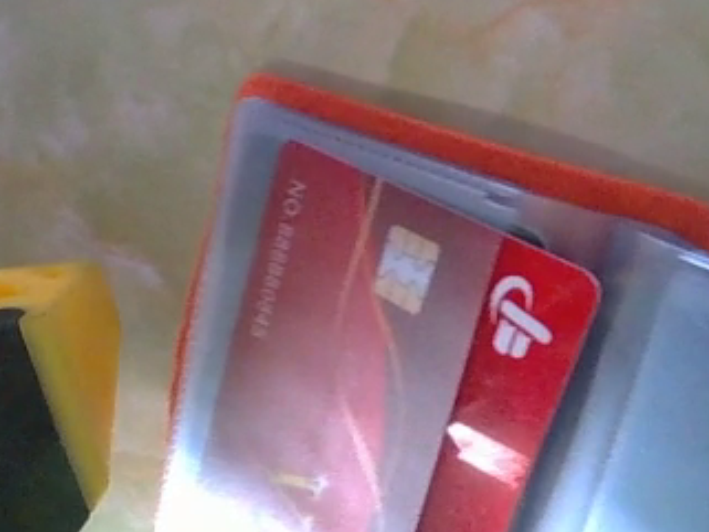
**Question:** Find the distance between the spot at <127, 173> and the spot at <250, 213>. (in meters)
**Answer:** About 0.038 m, straight-line.

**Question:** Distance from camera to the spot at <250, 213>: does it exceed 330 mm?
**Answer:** nope

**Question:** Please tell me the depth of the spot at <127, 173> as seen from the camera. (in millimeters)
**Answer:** 170 mm or so.

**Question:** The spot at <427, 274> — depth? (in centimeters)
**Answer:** Estimated at 12.7 cm.

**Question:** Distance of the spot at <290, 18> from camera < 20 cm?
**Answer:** yep

